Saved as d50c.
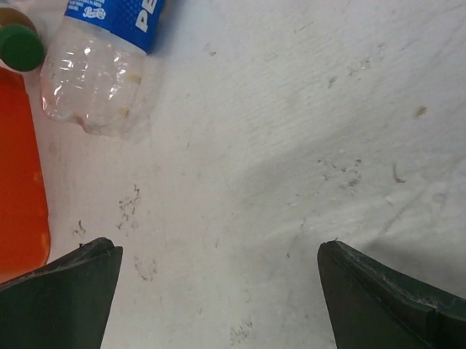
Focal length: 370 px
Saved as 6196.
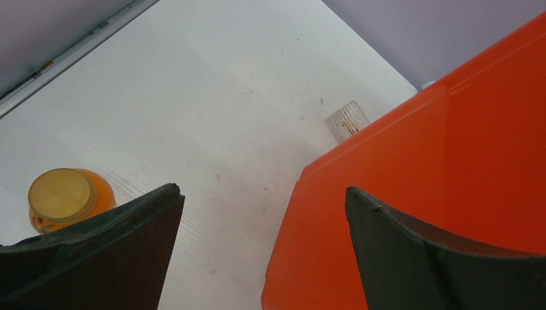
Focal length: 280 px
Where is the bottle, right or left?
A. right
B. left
B
